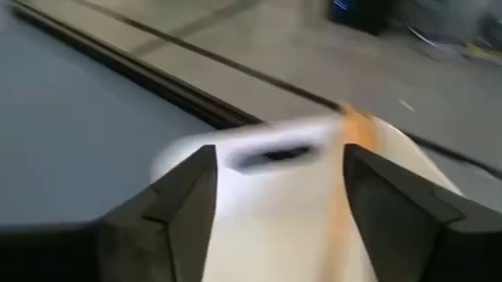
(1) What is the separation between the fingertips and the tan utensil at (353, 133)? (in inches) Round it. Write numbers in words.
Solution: Four inches
